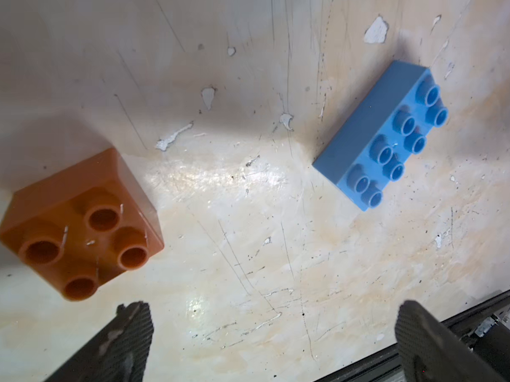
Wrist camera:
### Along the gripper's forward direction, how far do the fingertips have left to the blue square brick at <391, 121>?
about 58mm

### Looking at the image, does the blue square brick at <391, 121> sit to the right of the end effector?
yes

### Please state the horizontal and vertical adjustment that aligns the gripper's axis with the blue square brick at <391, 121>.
55mm to the right; 45mm up

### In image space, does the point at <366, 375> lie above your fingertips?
no

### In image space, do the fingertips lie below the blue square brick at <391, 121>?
yes

